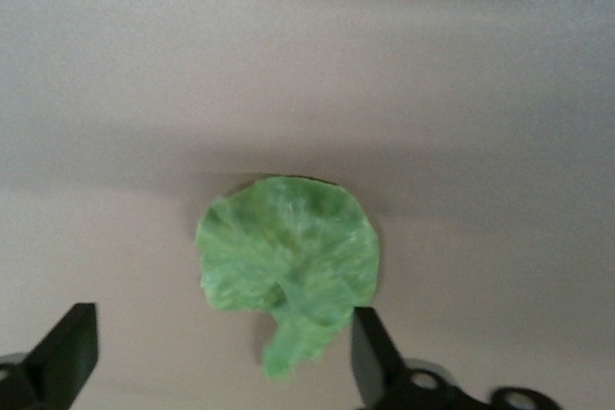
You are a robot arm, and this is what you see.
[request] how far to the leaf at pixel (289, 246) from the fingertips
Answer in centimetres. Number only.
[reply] 8.1
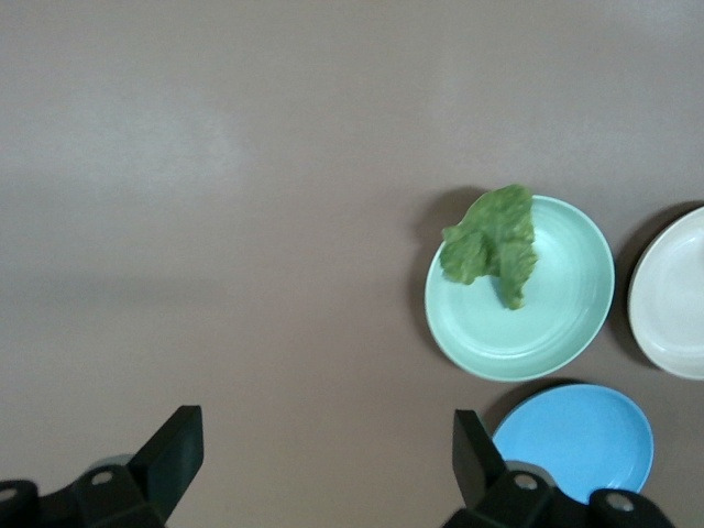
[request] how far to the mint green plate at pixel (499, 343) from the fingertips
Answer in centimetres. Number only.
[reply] 34.5
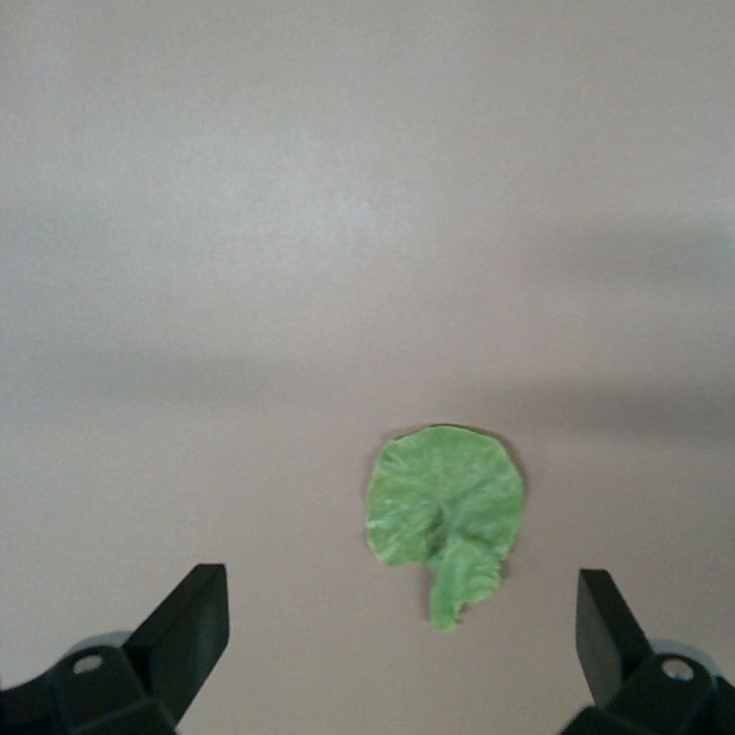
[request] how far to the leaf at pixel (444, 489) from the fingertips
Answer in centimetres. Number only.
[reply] 23.3
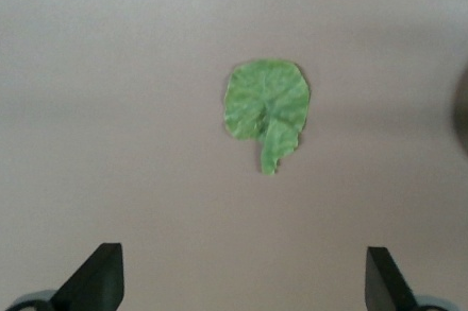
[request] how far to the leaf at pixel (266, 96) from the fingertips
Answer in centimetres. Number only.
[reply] 35.6
